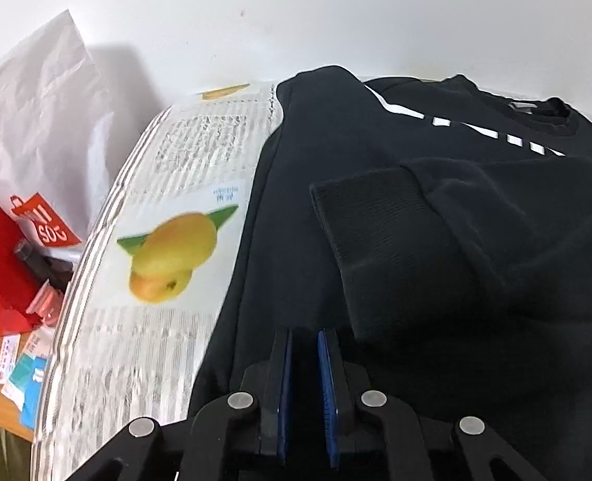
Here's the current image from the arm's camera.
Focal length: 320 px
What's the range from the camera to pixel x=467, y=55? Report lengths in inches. 12.2
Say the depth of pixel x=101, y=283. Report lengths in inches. 6.8
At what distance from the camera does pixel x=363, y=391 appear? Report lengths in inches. 3.0
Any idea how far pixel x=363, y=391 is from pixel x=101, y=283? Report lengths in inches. 6.7
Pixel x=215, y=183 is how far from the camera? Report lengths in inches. 8.7
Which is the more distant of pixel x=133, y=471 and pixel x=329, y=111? pixel x=329, y=111
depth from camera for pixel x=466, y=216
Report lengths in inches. 5.6
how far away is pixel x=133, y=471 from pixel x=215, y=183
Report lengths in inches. 7.7
